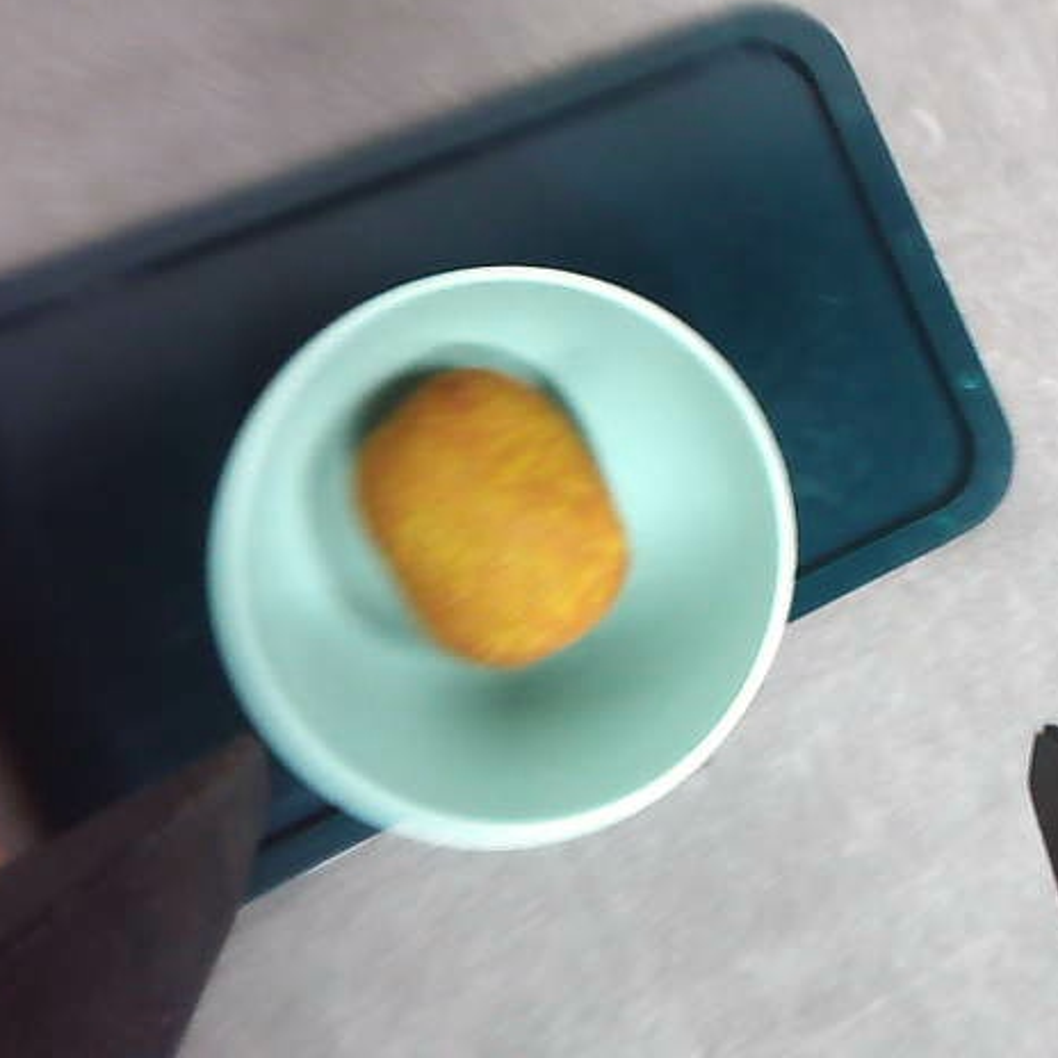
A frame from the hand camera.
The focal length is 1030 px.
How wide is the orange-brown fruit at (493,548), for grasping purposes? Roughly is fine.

Roughly 5 centimetres.

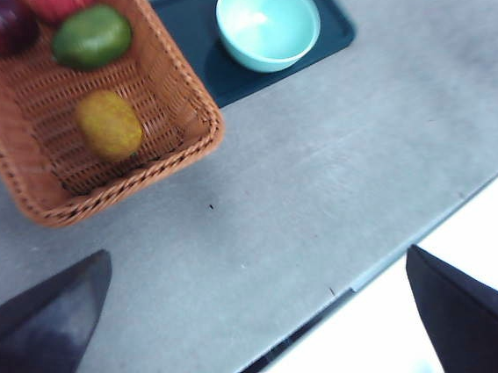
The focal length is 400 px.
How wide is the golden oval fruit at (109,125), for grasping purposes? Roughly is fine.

Roughly 5 centimetres.

